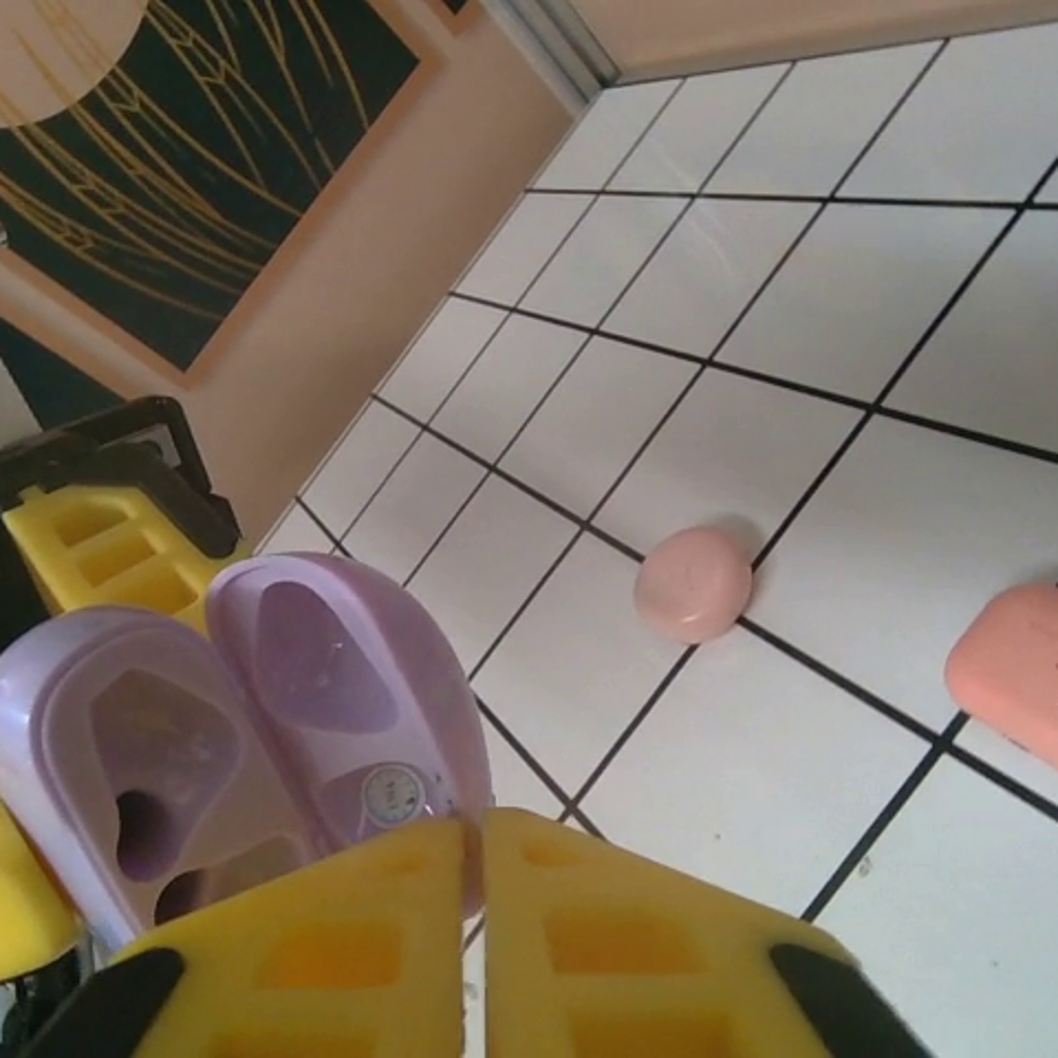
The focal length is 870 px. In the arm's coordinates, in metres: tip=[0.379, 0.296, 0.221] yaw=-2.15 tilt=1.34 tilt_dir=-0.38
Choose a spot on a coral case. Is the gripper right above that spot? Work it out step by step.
Coral case: at (1056, 684)
Spot straight below the gripper: (474, 859)
Offset right in the picture ≈ 0.053 m
Offset up in the picture ≈ 0.096 m
Picture right, in the arm's axes = (cos(yaw), sin(yaw)) = (cos(-2.15), sin(-2.15)) = (-0.547, -0.837)
Picture up, in the arm's axes = (-sin(yaw), cos(yaw)) = (0.837, -0.547)
Move = offset right * picture right + offset up * picture up = 0.053 * (-0.547, -0.837) + 0.096 * (0.837, -0.547) = (0.051, -0.097) m
Goal = tip + move = (0.379, 0.296) + (0.051, -0.097) = (0.430, 0.199) m
Length of the move = sqrt(0.051^2 + (-0.097)^2) = 0.110 m
Lined up (within 0.02 m)? 0.110 >= 0.02, so no
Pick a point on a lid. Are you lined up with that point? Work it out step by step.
Lid: at (336, 662)
Spot straight below the gripper: (474, 859)
Offset right in the picture ≈ 0.000 m
Offset up in the picture ≈ 0.013 m
Picture right, in the arm's axes = (cos(yaw), sin(yaw)) = (cos(-2.15), sin(-2.15)) = (-0.547, -0.837)
Picture up, in the arm's axes = (-sin(yaw), cos(yaw)) = (0.837, -0.547)
Move = offset right * picture right + offset up * picture up = 0.000 * (-0.547, -0.837) + 0.013 * (0.837, -0.547) = (0.011, -0.007) m
Goal = tip + move = (0.379, 0.296) + (0.011, -0.007) = (0.390, 0.289) m
Length of the move = sqrt(0.011^2 + (-0.007)^2) = 0.013 m
Lined up (within 0.02 m)? 0.013 < 0.02, so yes
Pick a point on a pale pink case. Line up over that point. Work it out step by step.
Pale pink case: at (695, 585)
Spot straight below the gripper: (474, 859)
Offset right in the picture ≈ -0.037 m, after correcting for the viewing angle (in raw pixels, the point is right of the landing spot)
Offset up in the picture ≈ 0.187 m
Picture right, in the arm's axes = (cos(yaw), sin(yaw)) = (cos(-2.15), sin(-2.15)) = (-0.547, -0.837)
Picture up, in the arm's axes = (-sin(yaw), cos(yaw)) = (0.837, -0.547)
Move = offset right * picture right + offset up * picture up = -0.037 * (-0.547, -0.837) + 0.187 * (0.837, -0.547) = (0.177, -0.071) m
Goal = tip + move = (0.379, 0.296) + (0.177, -0.071) = (0.556, 0.225) m
Length of the move = sqrt(0.177^2 + (-0.071)^2) = 0.191 m
Lined up before moving (within 0.02 m)? 0.191 >= 0.02, so no
